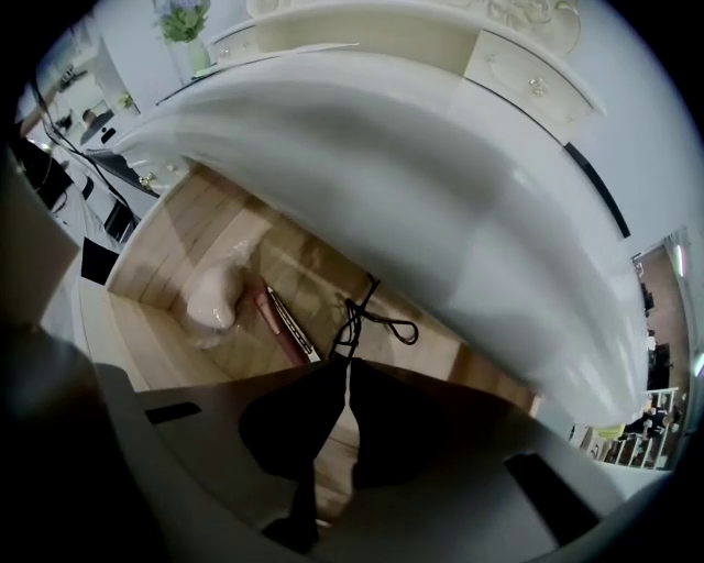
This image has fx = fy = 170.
How much distance separates the camera from pixel (362, 340)?
Options: 13.6 cm | 8.2 cm
13.6 cm
How far do you reckon pixel (266, 321) is from pixel (218, 212)?
Options: 12.3 cm | 22.6 cm
12.3 cm
pixel (208, 214) or pixel (235, 221) nearer to camera
Options: pixel (235, 221) | pixel (208, 214)
pixel (208, 214)
For this image, determine the depth of pixel (218, 212).
Options: 13.6 cm | 7.6 cm
13.6 cm
Tell me the distance between the camera and pixel (441, 362).
Options: 13.1 cm | 7.3 cm
13.1 cm
